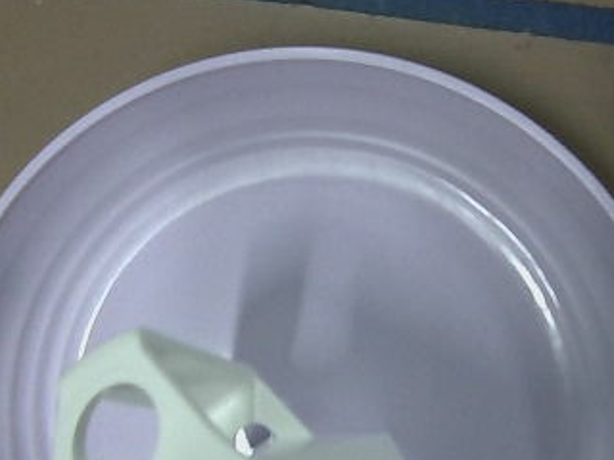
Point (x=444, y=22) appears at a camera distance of 0.271 m.
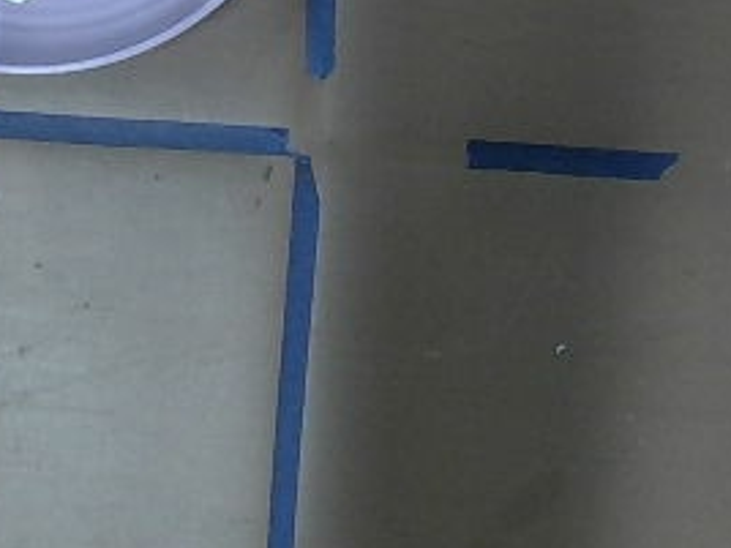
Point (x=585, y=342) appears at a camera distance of 0.471 m.
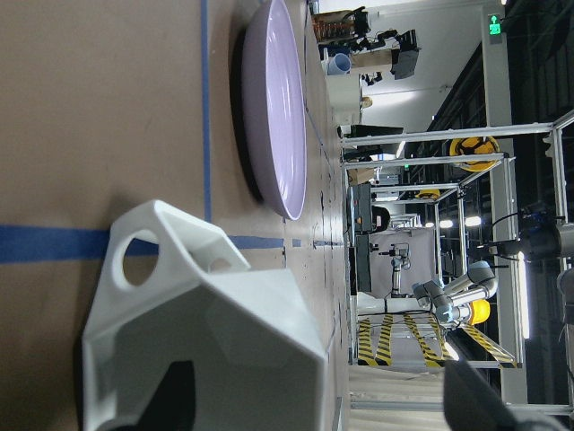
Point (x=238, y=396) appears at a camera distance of 0.130 m.
